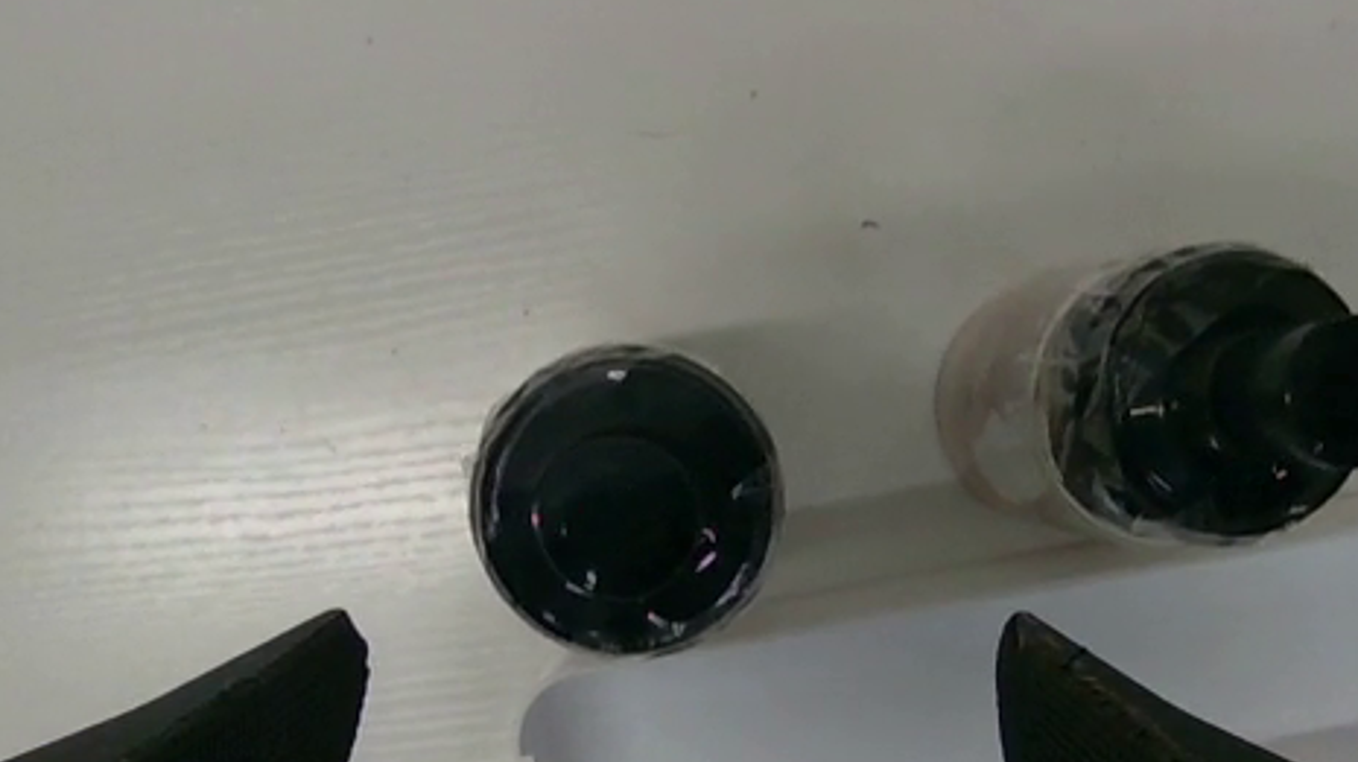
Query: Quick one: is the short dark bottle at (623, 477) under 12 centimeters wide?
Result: Yep
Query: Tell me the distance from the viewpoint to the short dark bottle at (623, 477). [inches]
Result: About 7.2 inches
